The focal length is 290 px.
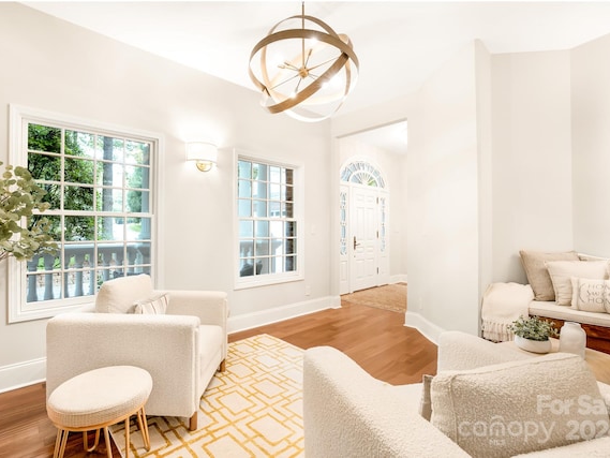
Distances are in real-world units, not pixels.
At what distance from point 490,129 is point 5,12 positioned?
4.21 m

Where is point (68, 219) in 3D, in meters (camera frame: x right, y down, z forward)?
(-2.08, -0.08, 2.52)

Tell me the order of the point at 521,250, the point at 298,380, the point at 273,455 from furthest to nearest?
the point at 521,250, the point at 298,380, the point at 273,455

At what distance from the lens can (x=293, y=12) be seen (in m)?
2.35

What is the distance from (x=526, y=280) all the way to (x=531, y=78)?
207 cm

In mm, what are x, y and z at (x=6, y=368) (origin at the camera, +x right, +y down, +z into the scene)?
(-2257, 1057, 2171)

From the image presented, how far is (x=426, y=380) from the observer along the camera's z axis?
3.03 feet

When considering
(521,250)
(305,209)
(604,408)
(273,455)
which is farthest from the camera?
(305,209)

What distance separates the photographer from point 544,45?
9.35ft

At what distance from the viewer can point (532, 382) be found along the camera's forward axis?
2.37 feet

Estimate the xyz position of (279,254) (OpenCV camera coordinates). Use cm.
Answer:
(-36, 36, 405)

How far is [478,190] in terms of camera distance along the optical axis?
8.79ft

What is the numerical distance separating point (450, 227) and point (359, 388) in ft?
8.36

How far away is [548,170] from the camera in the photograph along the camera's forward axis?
2954mm

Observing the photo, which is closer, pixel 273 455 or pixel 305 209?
pixel 273 455

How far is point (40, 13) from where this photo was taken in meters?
2.31

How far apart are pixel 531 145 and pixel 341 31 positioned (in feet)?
7.34

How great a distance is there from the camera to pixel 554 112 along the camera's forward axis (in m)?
2.95

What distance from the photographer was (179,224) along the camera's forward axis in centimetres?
303

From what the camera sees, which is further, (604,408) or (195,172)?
(195,172)

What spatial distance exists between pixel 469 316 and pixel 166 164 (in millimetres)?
3355

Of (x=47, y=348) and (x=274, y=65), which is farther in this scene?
(x=274, y=65)

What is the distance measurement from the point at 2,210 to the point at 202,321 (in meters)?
1.44
